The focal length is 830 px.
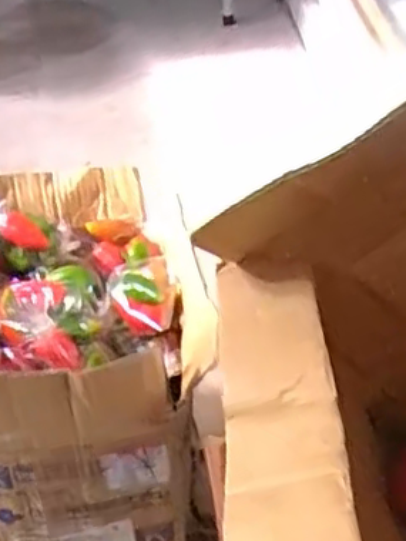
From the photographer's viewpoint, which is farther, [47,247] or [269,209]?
[47,247]

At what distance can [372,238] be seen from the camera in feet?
1.797

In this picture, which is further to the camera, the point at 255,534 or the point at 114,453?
the point at 114,453

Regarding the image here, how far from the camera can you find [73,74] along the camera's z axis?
237.6cm

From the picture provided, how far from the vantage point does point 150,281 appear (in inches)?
40.74

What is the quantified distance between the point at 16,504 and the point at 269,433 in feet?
2.059

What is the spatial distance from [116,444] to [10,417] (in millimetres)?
130

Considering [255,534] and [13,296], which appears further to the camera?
[13,296]

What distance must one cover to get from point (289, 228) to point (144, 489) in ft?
1.922

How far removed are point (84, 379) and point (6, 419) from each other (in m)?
0.104

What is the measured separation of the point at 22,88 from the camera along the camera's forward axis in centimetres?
221.2

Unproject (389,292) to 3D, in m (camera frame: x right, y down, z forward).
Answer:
(0.133, 0.016, 0.588)

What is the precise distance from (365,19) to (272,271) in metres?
1.833

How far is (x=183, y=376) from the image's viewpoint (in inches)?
37.46

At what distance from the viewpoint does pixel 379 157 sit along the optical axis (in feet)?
1.579

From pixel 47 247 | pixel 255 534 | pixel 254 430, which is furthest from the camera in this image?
pixel 47 247

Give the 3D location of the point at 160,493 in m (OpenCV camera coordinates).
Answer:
(-0.055, 0.280, 1.019)

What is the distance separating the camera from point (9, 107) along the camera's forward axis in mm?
2146

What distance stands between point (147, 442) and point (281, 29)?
202.0 centimetres

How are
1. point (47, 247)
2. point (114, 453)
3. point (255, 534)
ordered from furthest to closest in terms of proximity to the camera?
1. point (47, 247)
2. point (114, 453)
3. point (255, 534)

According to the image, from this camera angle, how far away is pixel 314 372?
0.474 m

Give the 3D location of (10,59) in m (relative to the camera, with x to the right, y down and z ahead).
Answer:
(-0.612, -0.665, 2.840)

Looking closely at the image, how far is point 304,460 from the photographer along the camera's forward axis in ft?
1.449
